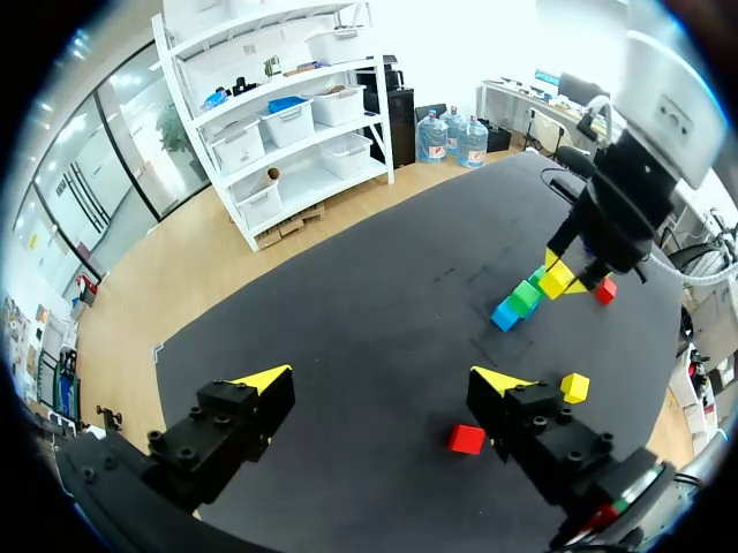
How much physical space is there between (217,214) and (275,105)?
1214mm

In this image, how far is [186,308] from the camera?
123.0 centimetres

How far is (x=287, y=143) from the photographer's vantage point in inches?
44.16

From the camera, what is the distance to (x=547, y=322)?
0.293 meters

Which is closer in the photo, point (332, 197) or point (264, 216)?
point (264, 216)

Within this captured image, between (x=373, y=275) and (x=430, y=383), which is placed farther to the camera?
(x=373, y=275)

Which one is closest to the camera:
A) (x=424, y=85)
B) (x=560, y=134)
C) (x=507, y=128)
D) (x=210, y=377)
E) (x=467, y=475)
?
(x=467, y=475)

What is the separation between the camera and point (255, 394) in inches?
2.84

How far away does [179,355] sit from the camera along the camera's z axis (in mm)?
302

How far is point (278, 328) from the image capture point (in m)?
0.326

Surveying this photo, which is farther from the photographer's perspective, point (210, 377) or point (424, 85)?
point (424, 85)

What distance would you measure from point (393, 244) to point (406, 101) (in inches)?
64.39

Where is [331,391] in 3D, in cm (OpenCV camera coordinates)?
(-5.9, 13.4, 27.2)

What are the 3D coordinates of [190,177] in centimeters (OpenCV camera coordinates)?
(-223.1, -122.5, 202.1)

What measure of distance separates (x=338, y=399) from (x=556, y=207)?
0.585m

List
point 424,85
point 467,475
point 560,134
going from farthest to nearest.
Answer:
point 424,85, point 560,134, point 467,475

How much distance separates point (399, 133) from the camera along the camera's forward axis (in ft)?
5.298

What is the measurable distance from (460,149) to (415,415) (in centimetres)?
208.3

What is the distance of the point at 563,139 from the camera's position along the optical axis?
1215mm

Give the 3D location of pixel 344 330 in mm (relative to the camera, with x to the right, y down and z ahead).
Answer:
(-48, 65, 320)

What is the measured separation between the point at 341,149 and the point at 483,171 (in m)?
1.300

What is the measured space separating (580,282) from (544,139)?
2052 mm

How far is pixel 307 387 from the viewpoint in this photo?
0.276 meters
